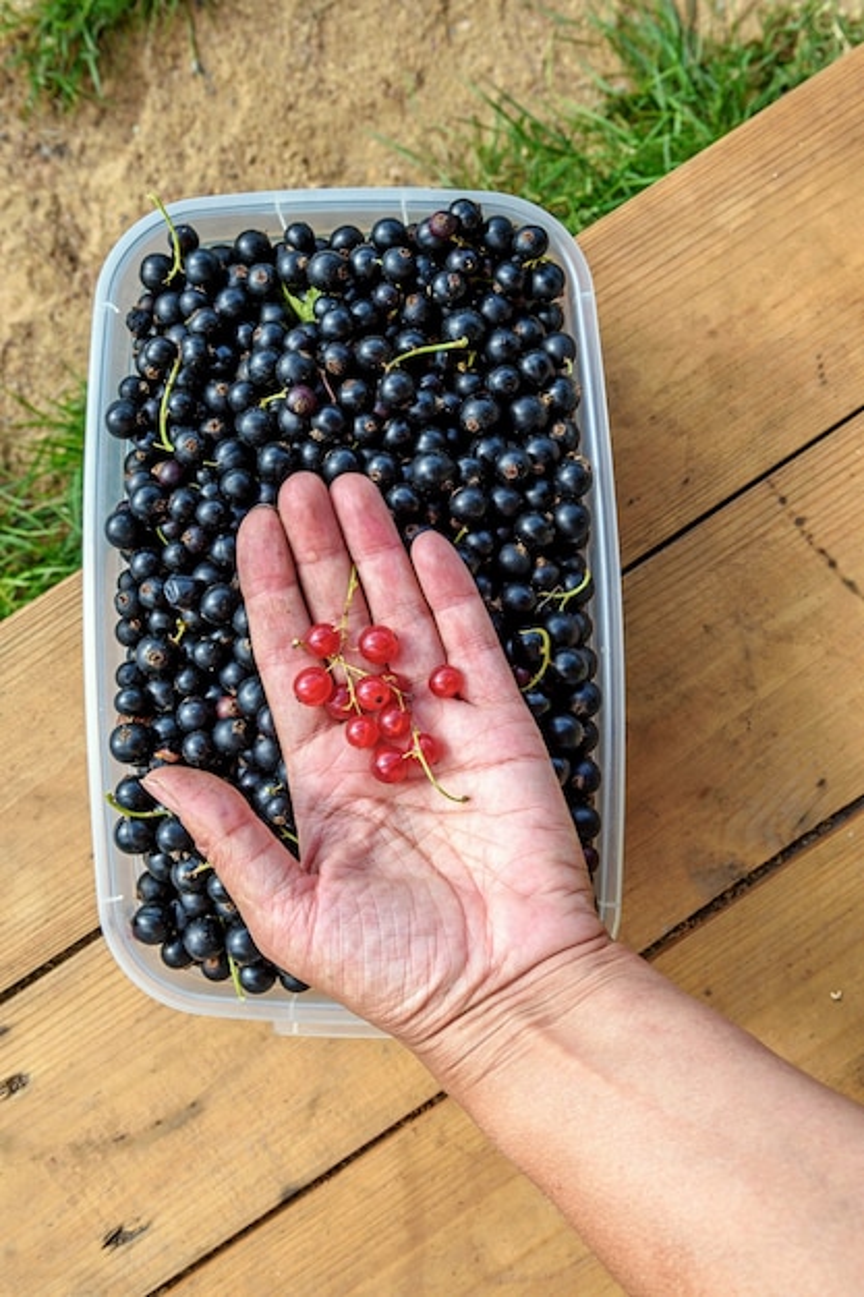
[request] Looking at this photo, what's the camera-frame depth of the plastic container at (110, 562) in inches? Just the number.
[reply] 24.0
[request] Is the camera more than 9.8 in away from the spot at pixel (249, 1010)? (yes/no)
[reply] Yes
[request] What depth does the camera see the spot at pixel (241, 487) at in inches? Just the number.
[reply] 22.7
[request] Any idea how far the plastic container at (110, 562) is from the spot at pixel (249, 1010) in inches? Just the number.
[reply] 6.2
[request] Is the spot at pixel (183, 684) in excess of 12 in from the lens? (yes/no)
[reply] Yes
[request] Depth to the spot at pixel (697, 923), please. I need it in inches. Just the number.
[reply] 24.4
